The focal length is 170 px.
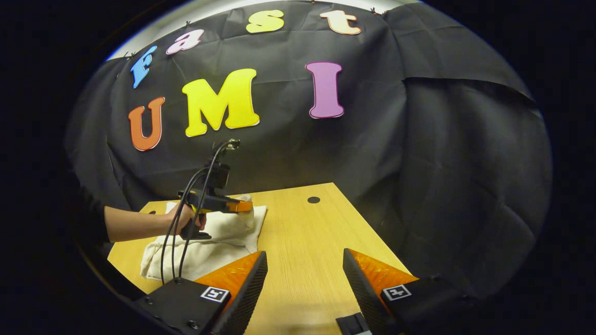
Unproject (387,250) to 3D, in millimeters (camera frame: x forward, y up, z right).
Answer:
(380, -273, 264)

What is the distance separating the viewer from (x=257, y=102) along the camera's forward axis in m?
0.64

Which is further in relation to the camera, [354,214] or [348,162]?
[348,162]

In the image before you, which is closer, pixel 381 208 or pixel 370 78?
pixel 370 78

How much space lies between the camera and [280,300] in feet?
0.83

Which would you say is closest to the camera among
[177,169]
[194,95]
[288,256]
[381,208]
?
[288,256]

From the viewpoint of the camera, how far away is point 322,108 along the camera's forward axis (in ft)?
2.26

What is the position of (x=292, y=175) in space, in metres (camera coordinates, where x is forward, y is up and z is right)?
(0.806, -0.045, -0.027)

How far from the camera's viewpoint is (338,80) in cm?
64.7

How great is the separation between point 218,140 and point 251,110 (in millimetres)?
205

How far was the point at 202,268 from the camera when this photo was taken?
1.087ft

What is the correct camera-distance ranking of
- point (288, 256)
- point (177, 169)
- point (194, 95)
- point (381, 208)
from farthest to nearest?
point (381, 208) → point (177, 169) → point (194, 95) → point (288, 256)

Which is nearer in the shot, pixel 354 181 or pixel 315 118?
pixel 315 118

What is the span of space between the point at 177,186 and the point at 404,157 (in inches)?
47.90

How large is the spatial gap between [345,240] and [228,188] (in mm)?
611

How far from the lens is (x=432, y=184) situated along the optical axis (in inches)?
21.96

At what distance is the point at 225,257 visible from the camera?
38.3cm

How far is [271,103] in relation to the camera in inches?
25.74

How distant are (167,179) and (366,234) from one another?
99.0 cm

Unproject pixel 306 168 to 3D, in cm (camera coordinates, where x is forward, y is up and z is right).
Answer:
(79.8, -0.3, 4.1)

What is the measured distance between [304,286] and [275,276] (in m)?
0.08

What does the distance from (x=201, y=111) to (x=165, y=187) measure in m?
0.53

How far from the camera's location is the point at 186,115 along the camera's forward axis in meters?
0.61
